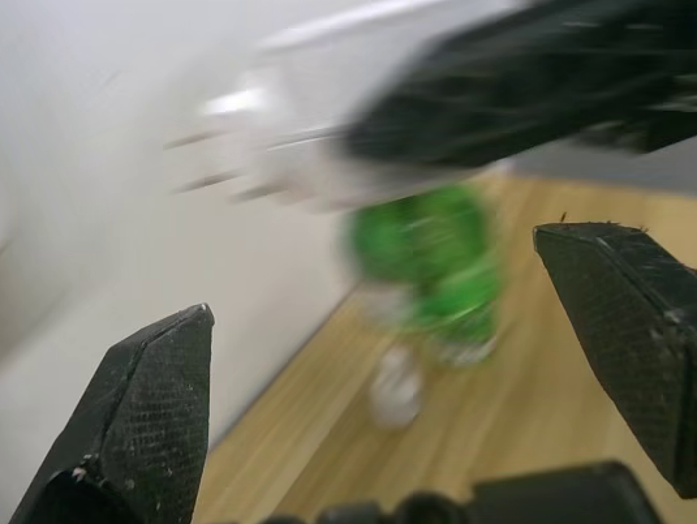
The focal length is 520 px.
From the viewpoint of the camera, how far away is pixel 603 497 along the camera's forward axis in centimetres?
5.4

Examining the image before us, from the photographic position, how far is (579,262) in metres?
0.09

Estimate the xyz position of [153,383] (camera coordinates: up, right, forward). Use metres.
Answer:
(-0.019, -0.030, 0.079)

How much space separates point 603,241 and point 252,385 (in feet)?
1.00

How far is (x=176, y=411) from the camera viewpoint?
0.08m

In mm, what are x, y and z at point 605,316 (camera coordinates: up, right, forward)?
(-8, 40, 82)

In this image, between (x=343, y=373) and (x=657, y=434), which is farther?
(x=343, y=373)

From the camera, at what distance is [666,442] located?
0.229 feet

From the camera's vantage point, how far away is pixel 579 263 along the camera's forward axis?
0.09 m

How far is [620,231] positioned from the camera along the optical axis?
3.49 inches

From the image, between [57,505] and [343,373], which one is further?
[343,373]

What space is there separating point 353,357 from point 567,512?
31.4 cm

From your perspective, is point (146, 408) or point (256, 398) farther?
point (256, 398)

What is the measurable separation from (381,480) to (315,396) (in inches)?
2.73

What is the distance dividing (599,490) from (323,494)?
25.1 centimetres

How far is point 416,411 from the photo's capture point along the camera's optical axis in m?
0.33

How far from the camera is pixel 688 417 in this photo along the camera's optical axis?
0.219ft
